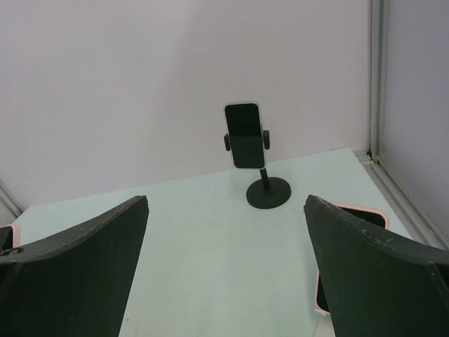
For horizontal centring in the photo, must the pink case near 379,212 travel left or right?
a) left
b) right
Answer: a
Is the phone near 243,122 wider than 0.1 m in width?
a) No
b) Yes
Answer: a
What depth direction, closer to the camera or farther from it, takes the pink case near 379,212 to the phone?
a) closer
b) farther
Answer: b
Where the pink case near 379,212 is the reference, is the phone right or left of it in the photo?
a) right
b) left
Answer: b
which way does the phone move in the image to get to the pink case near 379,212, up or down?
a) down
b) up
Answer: a
